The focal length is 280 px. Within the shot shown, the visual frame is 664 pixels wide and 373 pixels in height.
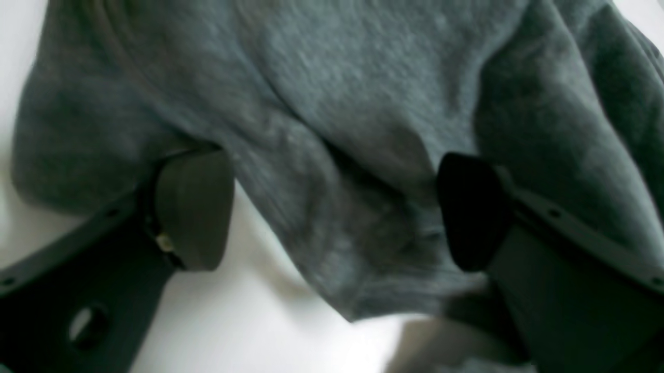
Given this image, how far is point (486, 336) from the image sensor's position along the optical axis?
0.12 m

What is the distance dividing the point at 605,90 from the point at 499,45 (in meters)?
0.05

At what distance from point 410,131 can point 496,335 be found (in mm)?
98

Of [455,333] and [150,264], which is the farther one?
[455,333]

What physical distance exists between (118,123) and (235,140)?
0.03m

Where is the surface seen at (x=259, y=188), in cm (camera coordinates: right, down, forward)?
(-2.3, 0.0, 9.2)

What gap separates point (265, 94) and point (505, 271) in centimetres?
8.6

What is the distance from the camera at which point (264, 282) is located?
11.3 cm

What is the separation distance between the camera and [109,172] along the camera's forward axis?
83mm

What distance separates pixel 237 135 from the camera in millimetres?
92

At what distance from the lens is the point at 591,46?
11.7 cm

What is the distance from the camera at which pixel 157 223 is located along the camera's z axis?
0.07 m

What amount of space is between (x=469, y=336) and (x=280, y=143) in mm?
113

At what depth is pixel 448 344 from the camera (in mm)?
122

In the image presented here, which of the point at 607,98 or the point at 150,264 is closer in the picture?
the point at 150,264

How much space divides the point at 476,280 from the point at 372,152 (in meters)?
0.06

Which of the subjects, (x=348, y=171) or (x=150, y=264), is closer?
(x=150, y=264)

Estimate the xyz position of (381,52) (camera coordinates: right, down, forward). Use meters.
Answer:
(0.017, -0.047, 0.099)

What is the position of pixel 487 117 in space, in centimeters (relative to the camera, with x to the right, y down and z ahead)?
(6.0, -2.7, 10.9)

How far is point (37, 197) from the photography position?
0.08m

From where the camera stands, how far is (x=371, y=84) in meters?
0.10
